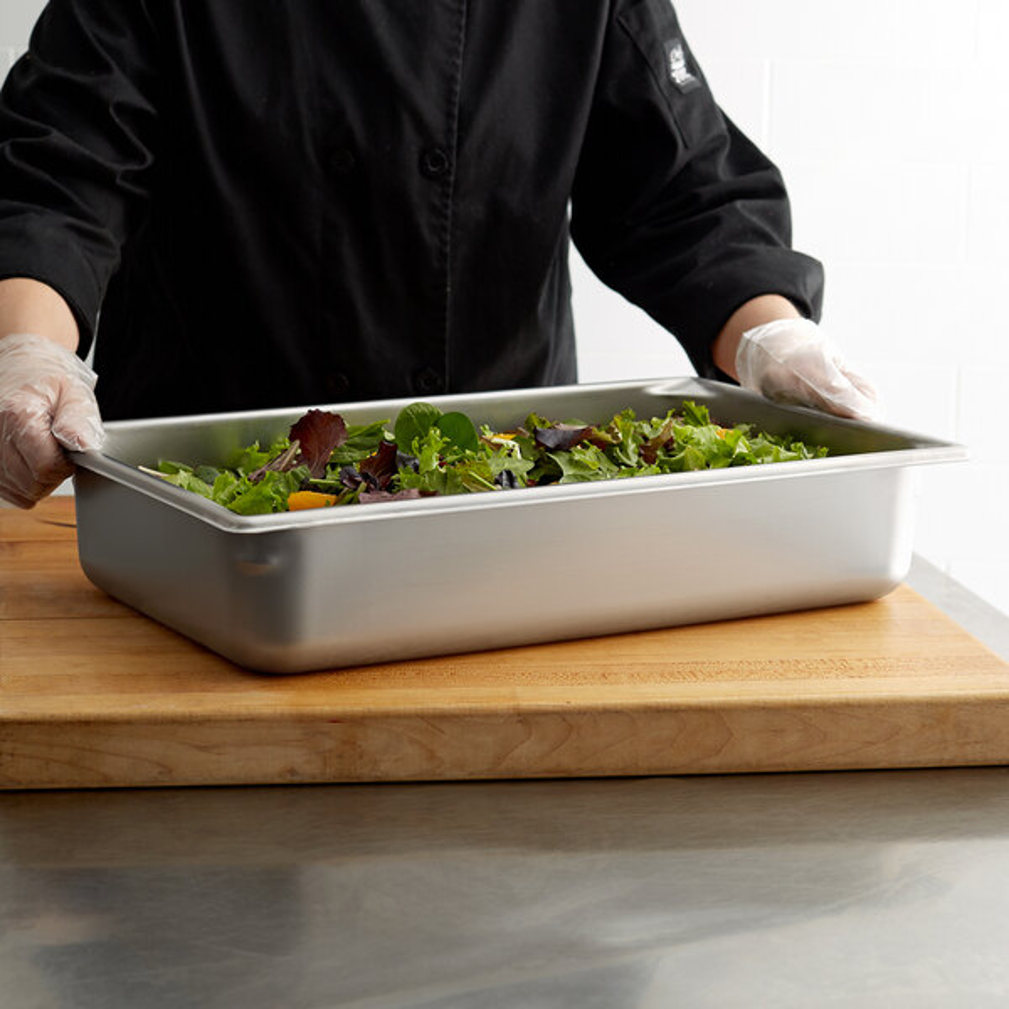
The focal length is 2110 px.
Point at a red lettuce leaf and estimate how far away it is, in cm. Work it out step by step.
Position in the image: (318, 439)
Edge pixels: (313, 478), (325, 411)
Apparent size = √((325 − 313)² + (478 − 411)²) = 68 px
Real size ≈ 4.3 cm
Distance from the camera = focal length × real size / apparent size = 2110 × 4.3 / 68 = 133.4 cm
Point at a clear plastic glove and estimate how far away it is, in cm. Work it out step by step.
Position in the image: (802, 370)
Edge pixels: (740, 340), (880, 409)
Apparent size = √((880 − 740)² + (409 − 340)²) = 156 px
Real size ≈ 10.8 cm
Distance from the camera = focal length × real size / apparent size = 2110 × 10.8 / 156 = 146.1 cm
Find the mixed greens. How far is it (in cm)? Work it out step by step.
Position in the image: (466, 458)
Edge pixels: (153, 473), (824, 448)
Apparent size = √((824 − 153)² + (473 − 448)²) = 671 px
Real size ≈ 42.6 cm
Distance from the camera = focal length × real size / apparent size = 2110 × 42.6 / 671 = 134.0 cm
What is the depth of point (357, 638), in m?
1.161
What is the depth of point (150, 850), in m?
1.066
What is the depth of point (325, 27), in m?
1.577
